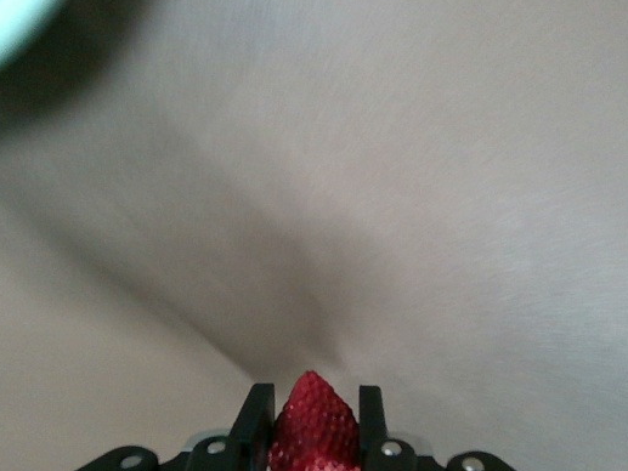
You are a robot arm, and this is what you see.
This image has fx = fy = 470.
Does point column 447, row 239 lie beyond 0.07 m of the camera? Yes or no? Yes
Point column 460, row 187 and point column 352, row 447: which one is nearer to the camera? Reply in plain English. That would be point column 352, row 447.
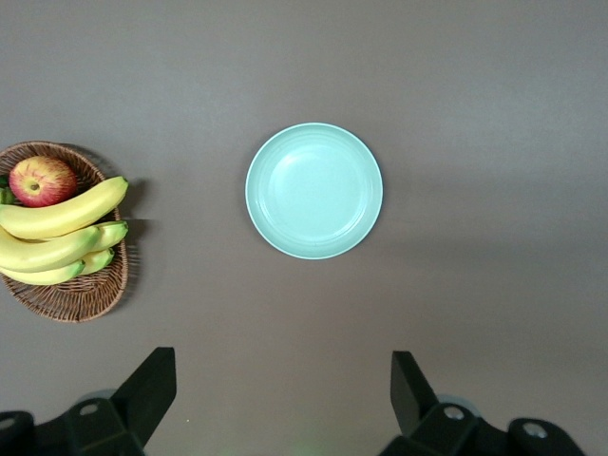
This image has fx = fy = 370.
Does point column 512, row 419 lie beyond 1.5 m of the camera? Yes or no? No
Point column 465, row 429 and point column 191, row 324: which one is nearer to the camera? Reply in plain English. That would be point column 465, row 429.
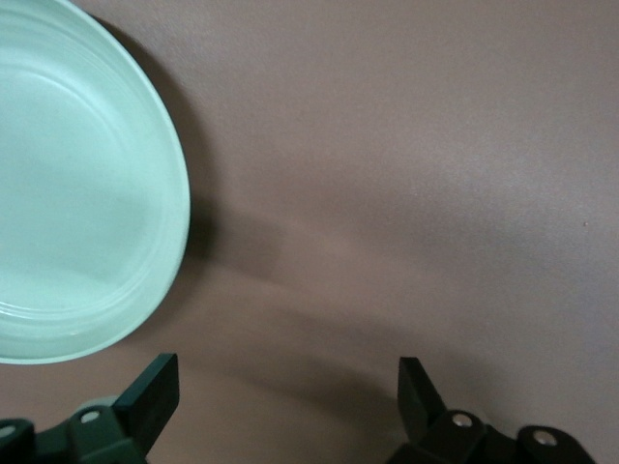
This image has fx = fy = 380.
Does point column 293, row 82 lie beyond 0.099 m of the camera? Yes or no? Yes
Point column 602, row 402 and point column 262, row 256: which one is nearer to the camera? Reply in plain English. That would be point column 262, row 256.
